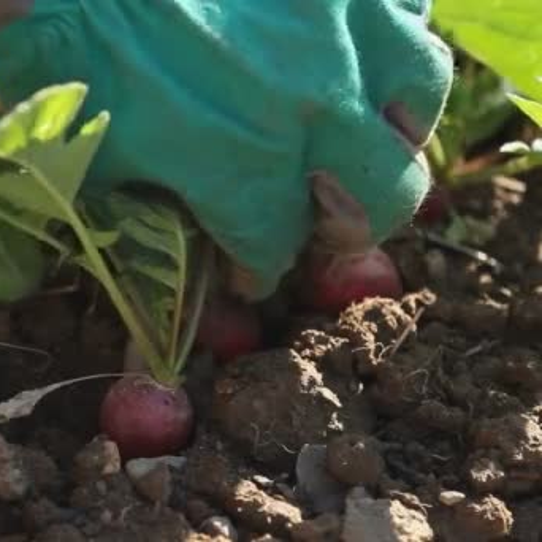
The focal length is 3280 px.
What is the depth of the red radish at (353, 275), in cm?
98.8
